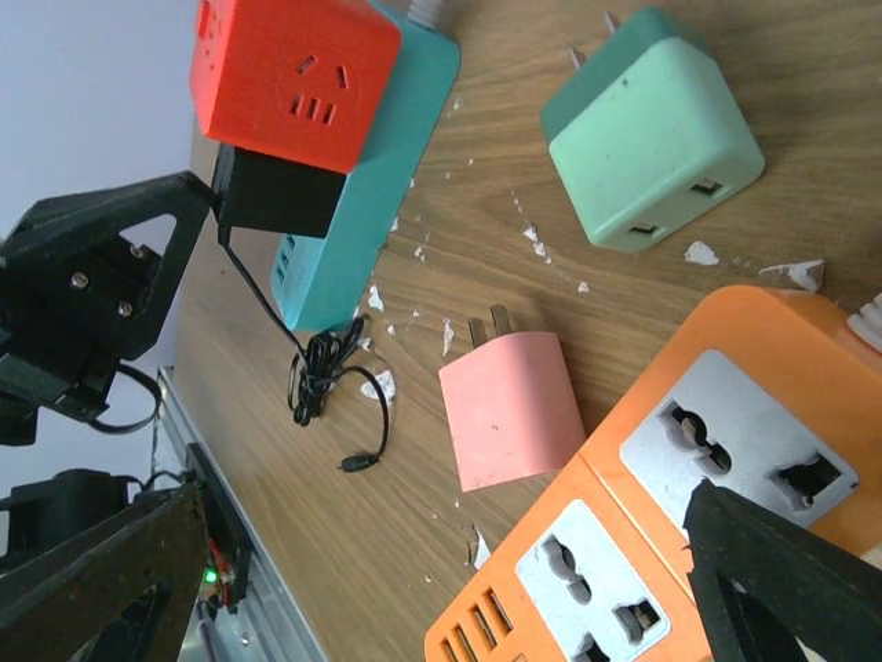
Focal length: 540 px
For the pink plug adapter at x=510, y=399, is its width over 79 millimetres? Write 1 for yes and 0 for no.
0
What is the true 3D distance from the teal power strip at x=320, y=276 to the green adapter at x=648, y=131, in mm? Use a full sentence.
The distance separating the teal power strip at x=320, y=276 and the green adapter at x=648, y=131 is roughly 180 millimetres.
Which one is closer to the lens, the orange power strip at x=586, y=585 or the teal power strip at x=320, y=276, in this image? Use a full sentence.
Comparing the orange power strip at x=586, y=585 with the teal power strip at x=320, y=276, the nearer to the camera is the orange power strip.
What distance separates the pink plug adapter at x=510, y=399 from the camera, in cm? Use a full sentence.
The camera sees the pink plug adapter at x=510, y=399 at a depth of 15.8 centimetres.
